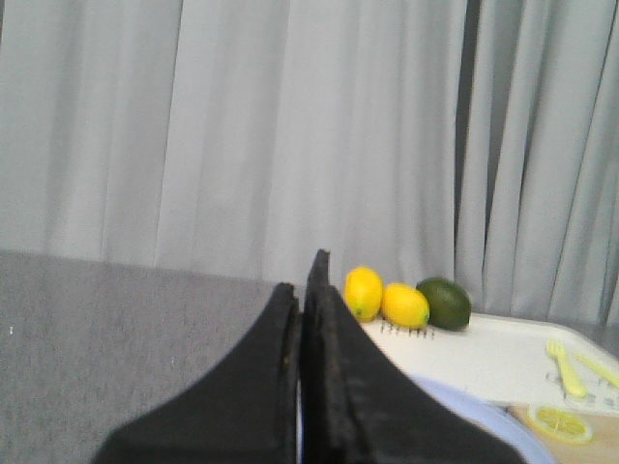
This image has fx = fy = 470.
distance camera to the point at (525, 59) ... 78 cm
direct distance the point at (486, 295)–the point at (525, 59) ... 40 cm
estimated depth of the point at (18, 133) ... 77 cm
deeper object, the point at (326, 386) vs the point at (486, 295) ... The point at (486, 295)
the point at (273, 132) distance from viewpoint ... 79 cm
